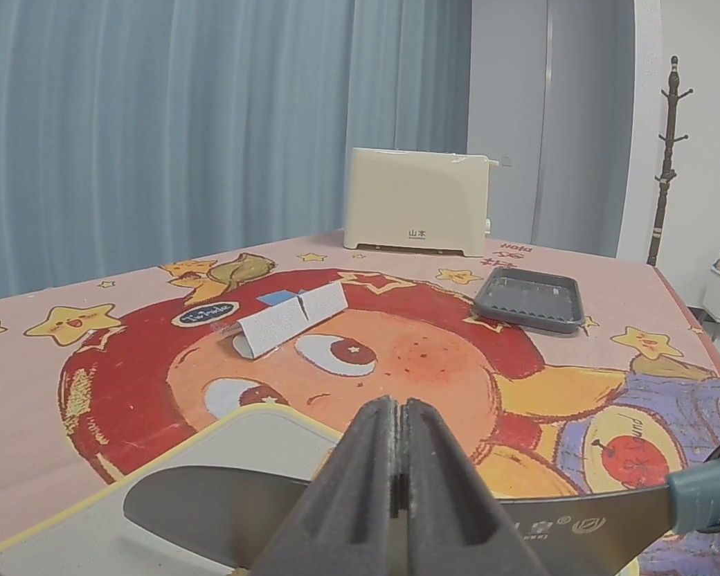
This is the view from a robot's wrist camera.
What distance is point (299, 244) from the camera at, in inches?
22.8in
quick q: point (505, 295) under 10in from the cam? Write 1 for yes and 0 for no.
0
Figure out whether point (644, 159) or point (417, 90) is nearer the camera.
point (644, 159)
Is point (542, 107) more remote from the camera than point (651, 384)? Write 1 for yes and 0 for no.
1
